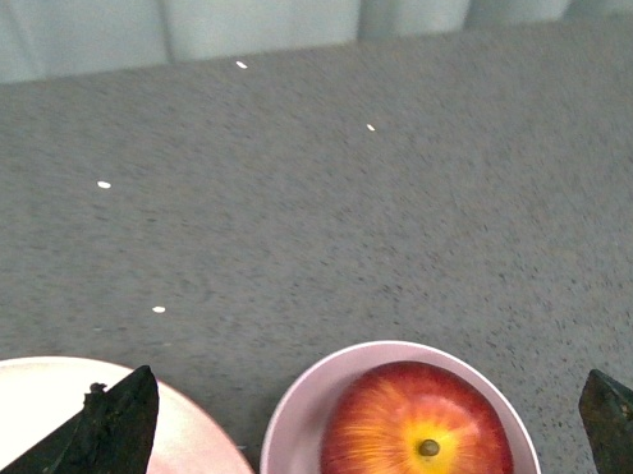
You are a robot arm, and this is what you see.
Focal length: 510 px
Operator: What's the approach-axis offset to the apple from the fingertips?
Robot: 5.8 cm
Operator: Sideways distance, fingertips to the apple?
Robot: 2.7 cm right
